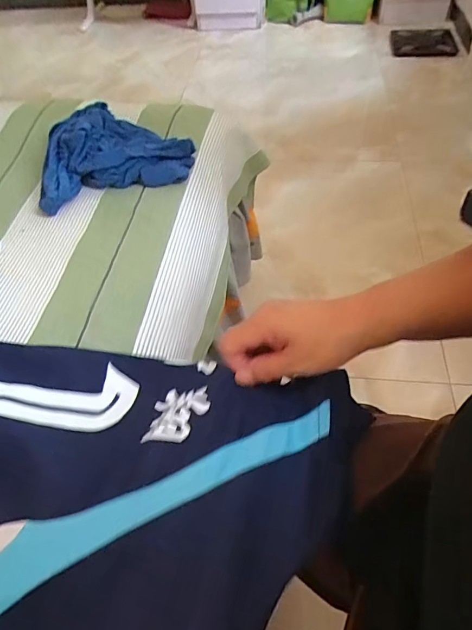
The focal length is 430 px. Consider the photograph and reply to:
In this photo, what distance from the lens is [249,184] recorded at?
0.842 metres

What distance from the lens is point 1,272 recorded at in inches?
21.09

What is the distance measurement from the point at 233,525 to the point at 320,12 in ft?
9.110

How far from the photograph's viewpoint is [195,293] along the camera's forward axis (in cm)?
56.2

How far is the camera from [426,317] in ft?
1.058

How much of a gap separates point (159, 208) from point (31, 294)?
18.7 centimetres

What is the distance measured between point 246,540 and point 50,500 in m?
0.151

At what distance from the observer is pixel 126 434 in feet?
1.216

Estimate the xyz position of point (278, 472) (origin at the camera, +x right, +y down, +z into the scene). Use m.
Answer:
(0.033, 0.121, 0.336)

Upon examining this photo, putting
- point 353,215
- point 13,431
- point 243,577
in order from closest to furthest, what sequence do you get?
point 243,577
point 13,431
point 353,215

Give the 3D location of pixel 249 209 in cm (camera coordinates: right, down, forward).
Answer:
(2.8, -21.7, 89.4)

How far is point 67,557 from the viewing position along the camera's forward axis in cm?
30.2

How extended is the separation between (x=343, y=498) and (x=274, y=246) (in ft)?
3.097

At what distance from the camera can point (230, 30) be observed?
223.1 cm

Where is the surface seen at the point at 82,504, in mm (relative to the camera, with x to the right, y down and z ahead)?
(-117, 144, 330)

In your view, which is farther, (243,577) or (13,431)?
(13,431)

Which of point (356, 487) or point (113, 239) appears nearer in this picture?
point (356, 487)

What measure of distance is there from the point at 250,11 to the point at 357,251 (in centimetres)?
167.5

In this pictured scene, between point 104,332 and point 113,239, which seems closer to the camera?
point 104,332

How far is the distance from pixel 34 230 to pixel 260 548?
0.473m

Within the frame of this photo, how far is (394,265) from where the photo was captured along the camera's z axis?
1128 millimetres

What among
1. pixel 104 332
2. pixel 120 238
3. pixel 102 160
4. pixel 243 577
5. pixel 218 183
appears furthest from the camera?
pixel 218 183

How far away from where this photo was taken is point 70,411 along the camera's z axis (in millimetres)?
389
